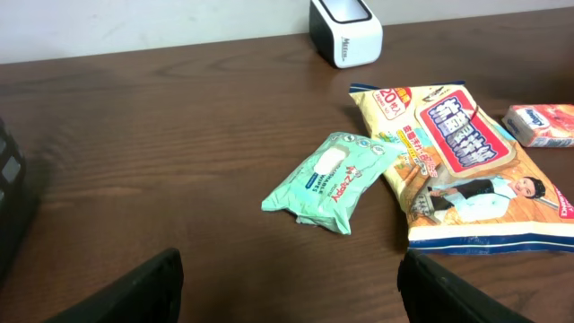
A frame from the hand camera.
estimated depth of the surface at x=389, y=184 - 29.1 cm
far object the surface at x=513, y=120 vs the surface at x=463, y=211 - The surface at x=513, y=120
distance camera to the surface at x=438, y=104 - 28.4 cm
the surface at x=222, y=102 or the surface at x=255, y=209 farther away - The surface at x=222, y=102
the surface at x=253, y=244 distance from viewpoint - 24.3 cm
